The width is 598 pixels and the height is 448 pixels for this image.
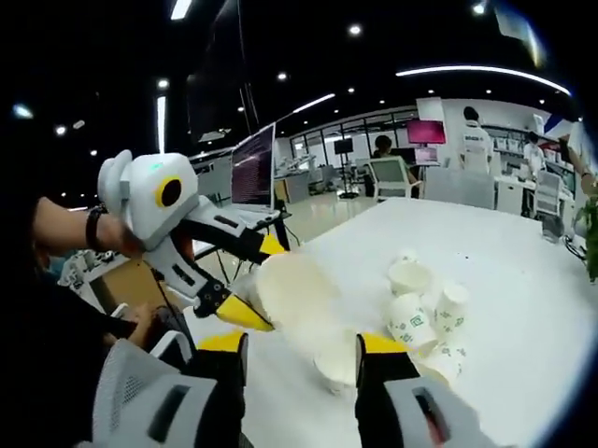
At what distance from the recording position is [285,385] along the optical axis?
0.753ft

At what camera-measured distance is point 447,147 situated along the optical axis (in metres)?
3.086

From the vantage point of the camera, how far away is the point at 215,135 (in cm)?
402.8

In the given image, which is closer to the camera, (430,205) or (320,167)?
(430,205)

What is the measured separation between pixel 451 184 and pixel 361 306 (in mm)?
942

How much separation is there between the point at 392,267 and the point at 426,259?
0.708 feet

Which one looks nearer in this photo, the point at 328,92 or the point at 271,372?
the point at 271,372

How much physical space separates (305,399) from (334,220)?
2.911m

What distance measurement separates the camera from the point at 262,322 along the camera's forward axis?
149 millimetres

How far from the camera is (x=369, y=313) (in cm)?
33.6

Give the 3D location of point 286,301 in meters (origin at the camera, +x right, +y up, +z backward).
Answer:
(-0.011, -0.046, -0.143)

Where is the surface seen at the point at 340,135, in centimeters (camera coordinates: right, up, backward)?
(116.3, 303.6, -505.3)

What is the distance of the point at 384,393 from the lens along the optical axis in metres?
0.051

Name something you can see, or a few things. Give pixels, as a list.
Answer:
- white worktop (504, 308)

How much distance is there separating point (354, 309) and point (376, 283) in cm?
9.6

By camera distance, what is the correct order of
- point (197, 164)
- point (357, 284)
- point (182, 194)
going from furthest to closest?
point (197, 164) > point (357, 284) > point (182, 194)

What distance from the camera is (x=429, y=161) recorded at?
225.7cm

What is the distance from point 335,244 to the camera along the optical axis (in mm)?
649
